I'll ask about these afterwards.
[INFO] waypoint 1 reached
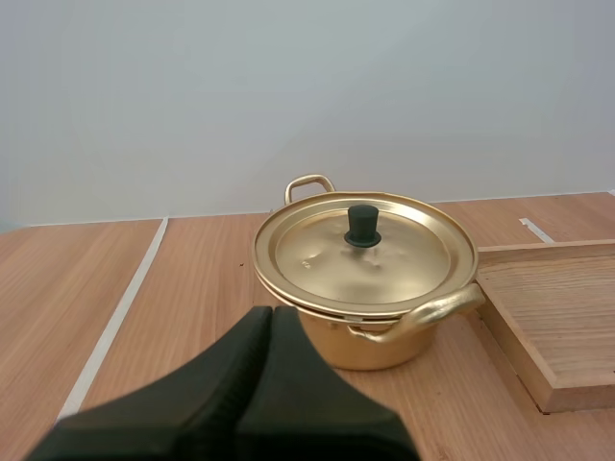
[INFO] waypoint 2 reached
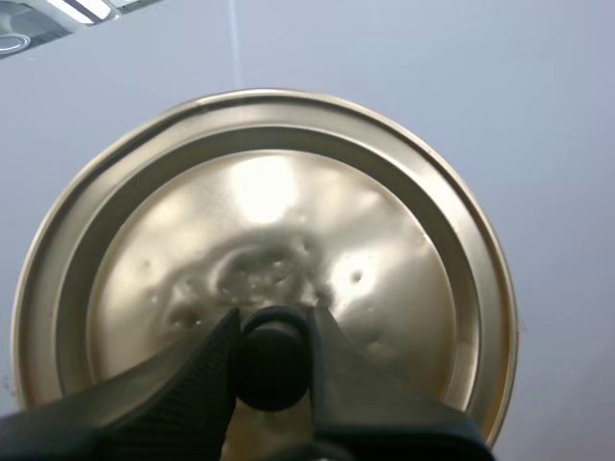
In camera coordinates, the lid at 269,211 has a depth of 14.6 cm.
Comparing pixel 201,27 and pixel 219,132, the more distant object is pixel 201,27.
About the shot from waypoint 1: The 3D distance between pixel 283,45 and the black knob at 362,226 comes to 23.8 cm.
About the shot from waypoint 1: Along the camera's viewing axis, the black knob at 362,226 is 27.1 cm out.
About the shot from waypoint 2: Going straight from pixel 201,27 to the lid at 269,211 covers 19.3 cm.
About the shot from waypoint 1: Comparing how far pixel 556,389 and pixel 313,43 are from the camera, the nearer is pixel 556,389.
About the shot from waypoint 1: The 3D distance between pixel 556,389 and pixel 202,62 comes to 42.1 cm.
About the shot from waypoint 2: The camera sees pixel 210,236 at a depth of 14.4 cm.
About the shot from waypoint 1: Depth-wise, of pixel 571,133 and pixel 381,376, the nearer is pixel 381,376.
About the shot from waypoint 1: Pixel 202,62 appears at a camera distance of 39.5 cm.
